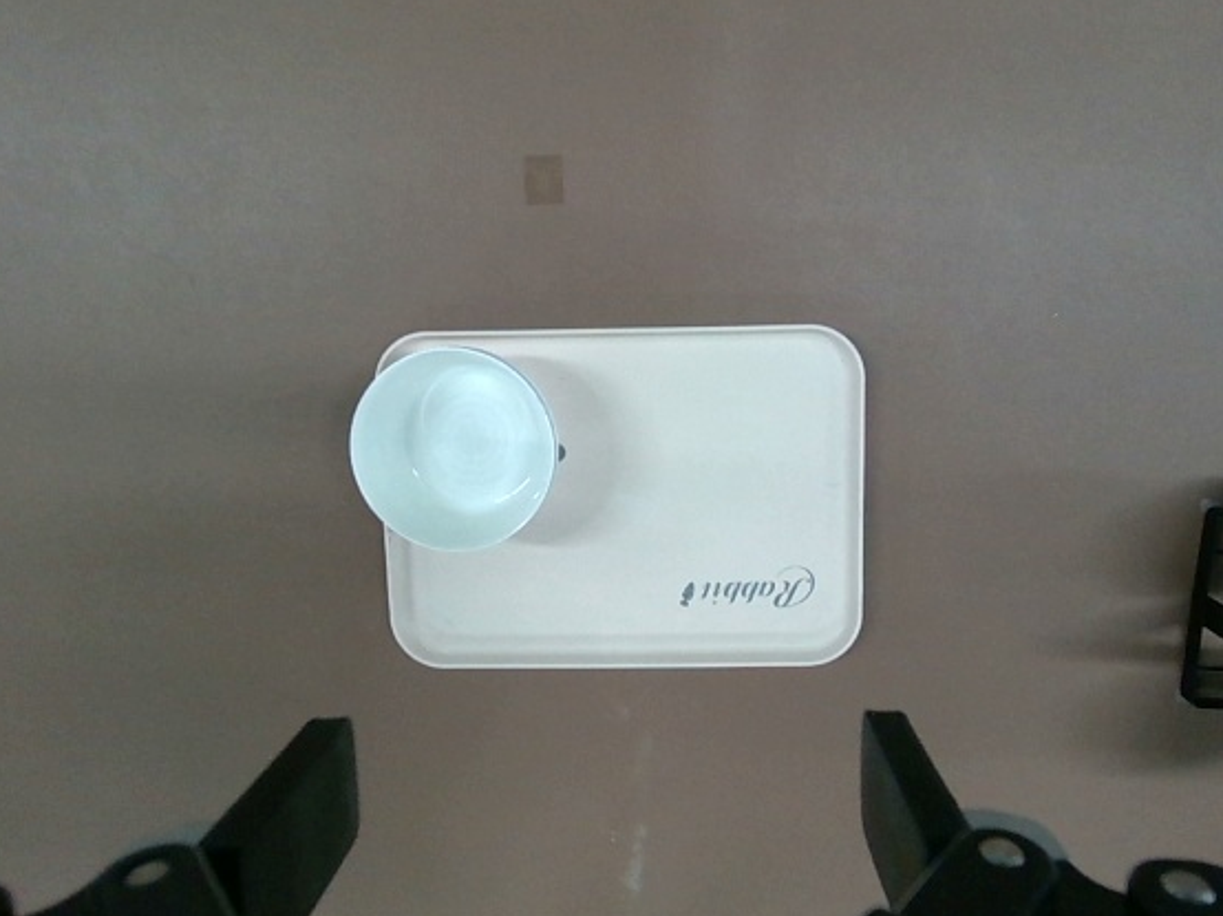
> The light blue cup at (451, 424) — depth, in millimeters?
530
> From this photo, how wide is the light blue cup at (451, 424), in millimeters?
119
